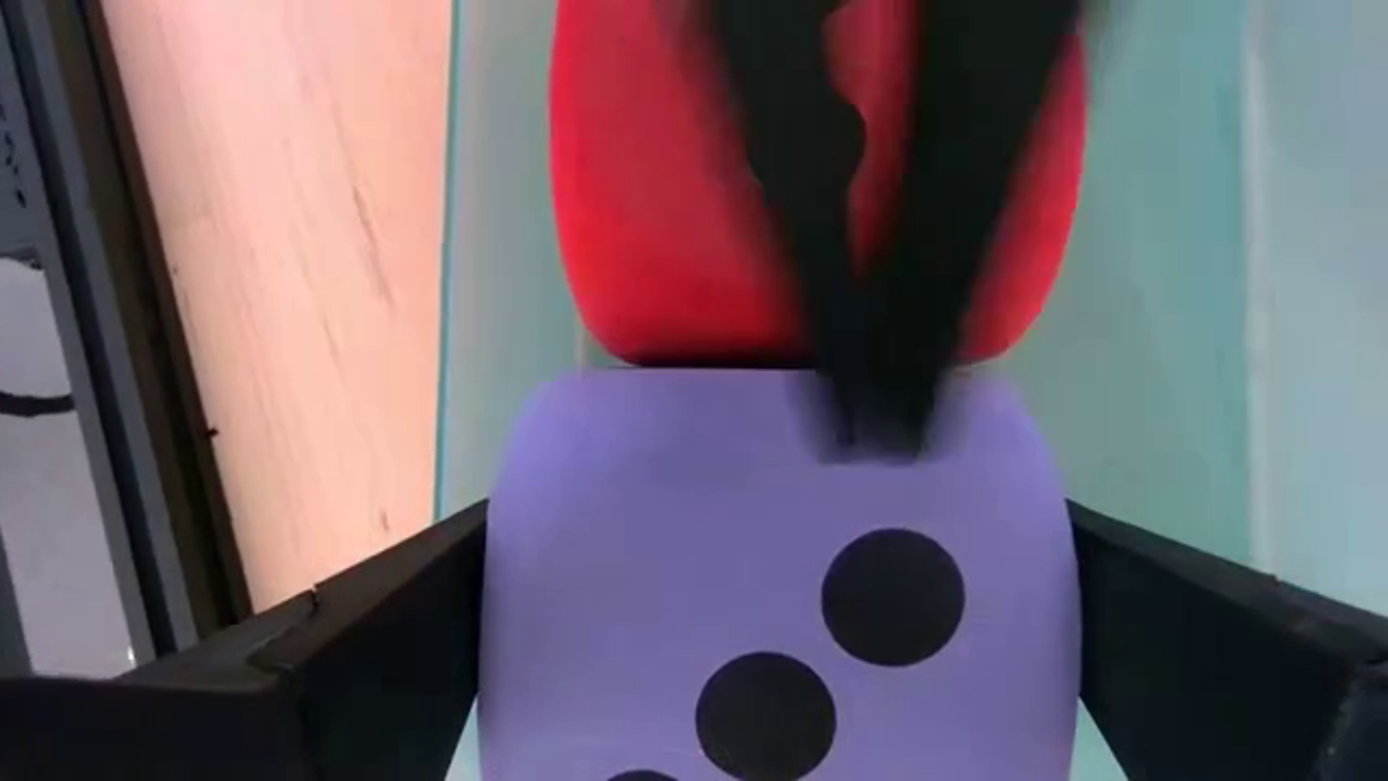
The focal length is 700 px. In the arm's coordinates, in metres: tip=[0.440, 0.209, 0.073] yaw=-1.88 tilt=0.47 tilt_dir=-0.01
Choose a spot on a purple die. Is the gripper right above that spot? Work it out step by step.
Purple die: pixel (760, 586)
Spot straight below the gripper: (764, 520)
Offset right in the image ~ 0.001 m
Offset up in the image ~ -0.006 m
Image right, in the arm's axes = (cos(yaw), sin(yaw)) = (cos(-1.88), sin(-1.88)) = (-0.304, -0.953)
Image up, in the arm's axes = (-sin(yaw), cos(yaw)) = (0.953, -0.304)
Move = offset right * image right + offset up * image up = 0.001 * (-0.304, -0.953) + (-0.006) * (0.953, -0.304) = (-0.006, 0.001) m
Target = tip + move = (0.440, 0.209) + (-0.006, 0.001) = (0.434, 0.210) m
Length of the move = sqrt((-0.006)**2 + 0.001**2) = 0.006 m
Lined up (within 0.02 m)? 0.006 < 0.02, so yes
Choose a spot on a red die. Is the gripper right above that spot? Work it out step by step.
Red die: pixel (653, 198)
Spot straight below the gripper: (764, 520)
Offset right in the image ~ -0.010 m
Offset up in the image ~ 0.039 m
Image right, in the arm's axes = (cos(yaw), sin(yaw)) = (cos(-1.88), sin(-1.88)) = (-0.304, -0.953)
Image up, in the arm's axes = (-sin(yaw), cos(yaw)) = (0.953, -0.304)
Move = offset right * image right + offset up * image up = -0.010 * (-0.304, -0.953) + 0.039 * (0.953, -0.304) = (0.040, -0.002) m
Target = tip + move = (0.440, 0.209) + (0.040, -0.002) = (0.480, 0.207) m
Length of the move = sqrt(0.040**2 + (-0.002)**2) = 0.040 m
Lined up (within 0.02 m)? 0.040 >= 0.02, so no
